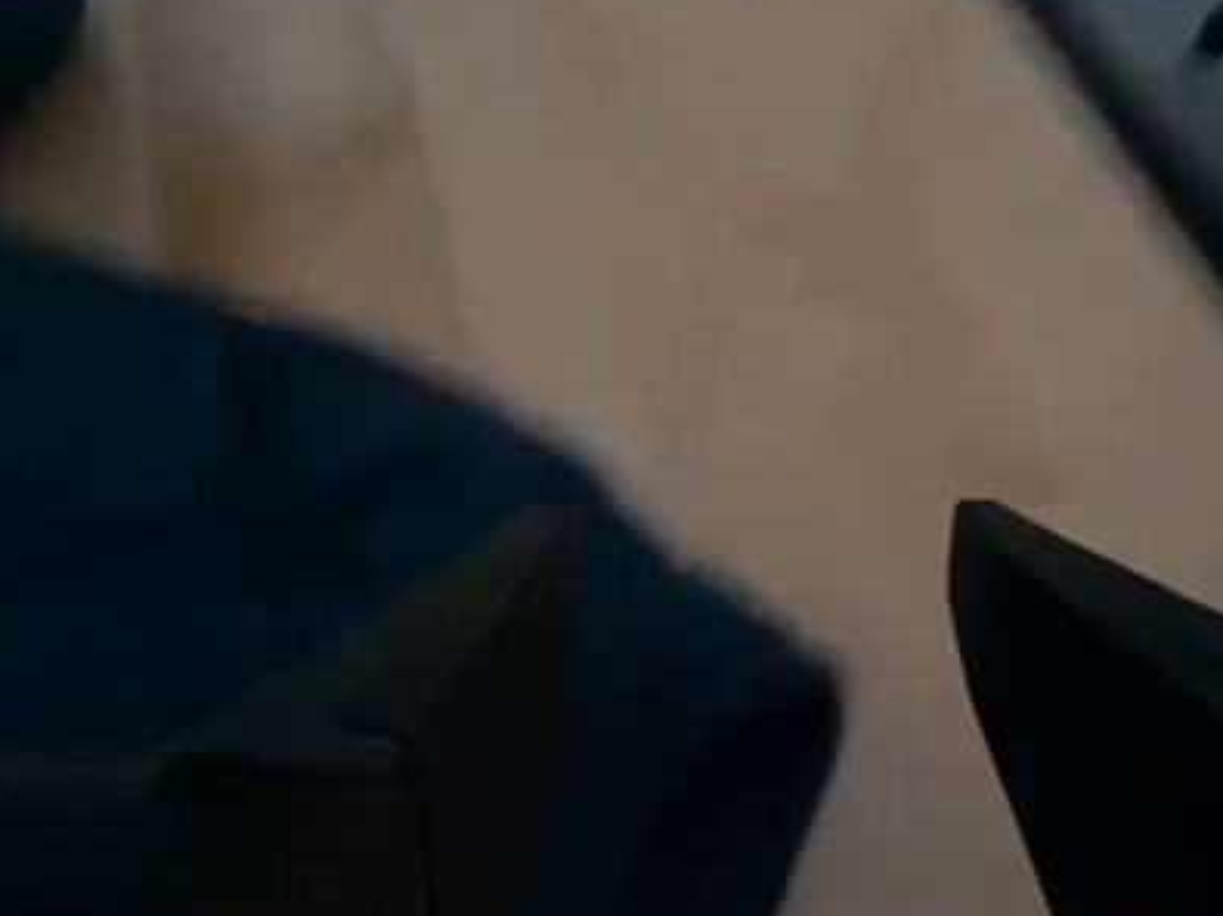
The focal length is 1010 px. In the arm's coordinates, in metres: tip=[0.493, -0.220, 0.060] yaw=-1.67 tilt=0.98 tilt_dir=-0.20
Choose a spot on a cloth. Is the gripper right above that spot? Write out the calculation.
Cloth: pixel (719, 744)
Where the gripper would land: (726, 685)
Gap right in the picture ≈ 0.000 m
Gap up in the picture ≈ -0.007 m
Picture right, in the arm's axes = (cos(yaw), sin(yaw)) = (cos(-1.67), sin(-1.67)) = (-0.099, -0.995)
Picture up, in the arm's axes = (-sin(yaw), cos(yaw)) = (0.995, -0.099)
Move = gap right * picture right + gap up * picture up = 0.000 * (-0.099, -0.995) + (-0.007) * (0.995, -0.099) = (-0.007, 0.001) m
Goal = tip + move = (0.493, -0.220) + (-0.007, 0.001) = (0.486, -0.219) m
Distance to move = sqrt((-0.007)^2 + 0.001^2) = 0.007 m
Lined up (within 0.02 m)? 0.007 < 0.02, so yes
